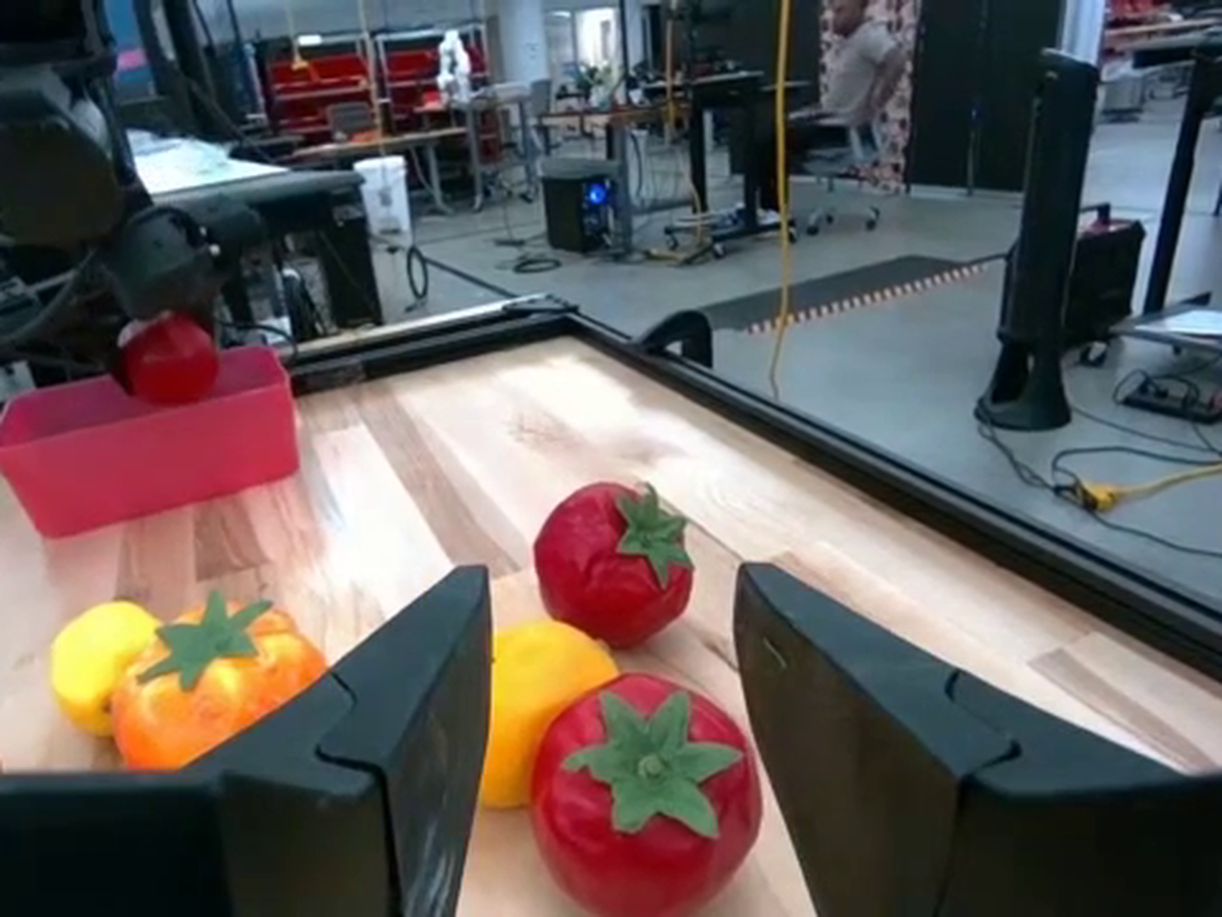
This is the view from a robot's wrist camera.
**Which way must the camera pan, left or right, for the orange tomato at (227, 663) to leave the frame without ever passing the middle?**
right

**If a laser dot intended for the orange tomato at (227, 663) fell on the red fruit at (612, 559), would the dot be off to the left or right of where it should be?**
right

